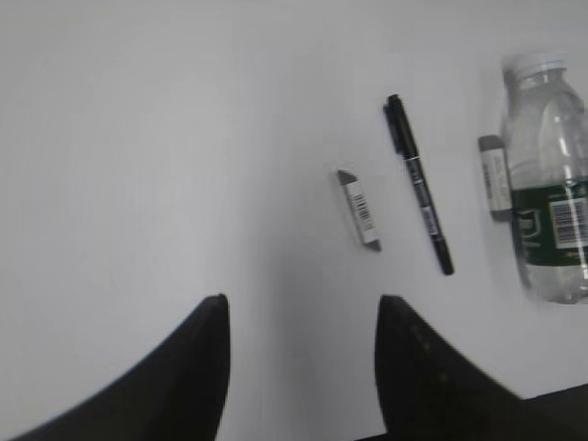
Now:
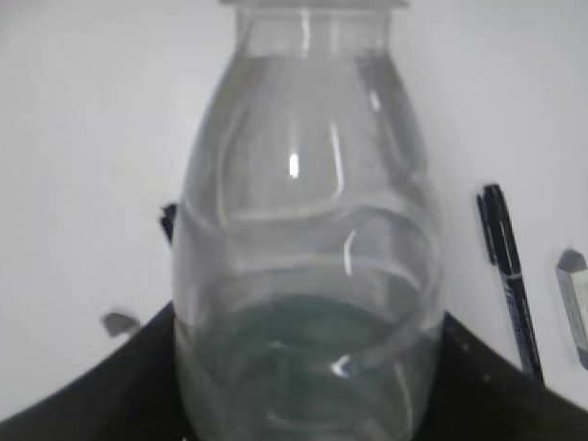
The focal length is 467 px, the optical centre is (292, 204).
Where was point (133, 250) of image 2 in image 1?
[365, 126]
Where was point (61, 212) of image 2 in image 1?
[317, 95]
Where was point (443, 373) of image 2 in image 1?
on the gripper
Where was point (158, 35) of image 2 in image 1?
out of view
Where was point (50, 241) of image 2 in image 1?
[307, 115]
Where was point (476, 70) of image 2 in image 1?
out of view
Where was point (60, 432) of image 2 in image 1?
on the gripper
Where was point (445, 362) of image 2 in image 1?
on the gripper
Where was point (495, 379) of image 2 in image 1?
on the gripper
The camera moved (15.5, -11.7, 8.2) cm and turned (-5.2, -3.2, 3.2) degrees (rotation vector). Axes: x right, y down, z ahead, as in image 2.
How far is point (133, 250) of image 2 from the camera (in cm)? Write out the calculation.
Same point in image 1: (365, 126)
Lens distortion: small
Corrected for the turn = (365, 126) rotated by (5.2, 3.2, -3.2) degrees = (388, 76)
Shift in x = 388 - 133 = 255 px
Pixels from centre = 388 - 292 = 96 px
Depth = (focal length * move right - pixels from centre * move ahead) / shift = (467 * 15.5 - 96 * 8.2) / 255 = (7238.5 - 787.2) / 255 = 6451.3 / 255 = 25.3 cm
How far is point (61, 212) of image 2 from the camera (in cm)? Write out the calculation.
Same point in image 1: (317, 95)
Lens distortion: small
Corrected for the turn = (317, 95) rotated by (5.2, 3.2, -3.2) degrees = (337, 47)
Shift in x = 337 - 61 = 276 px
Pixels from centre = 337 - 292 = 45 px
Depth = (focal length * move right - pixels from centre * move ahead) / shift = (467 * 15.5 - 45 * 8.2) / 276 = (7238.5 - 369) / 276 = 6869.5 / 276 = 24.9 cm
